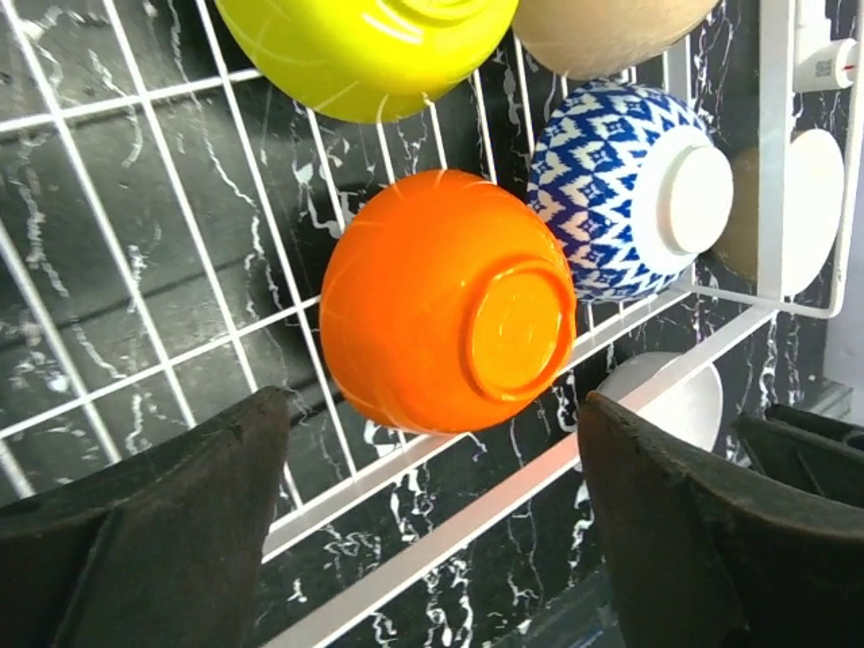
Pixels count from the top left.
How far is the orange bowl seen at [448, 303] in front of your fingers, counting only the gripper's forward direction? Tell me briefly.
=> Approx. 5.7cm.
Fingertips to the white bowl seen at [683, 412], what's the distance? Tell me briefly.
=> About 33.6cm.
How much reach is still needed along the approach axis to get level with the glossy yellow-green round bowl seen at [365, 57]? Tell me briefly.
=> 9.7cm ahead.
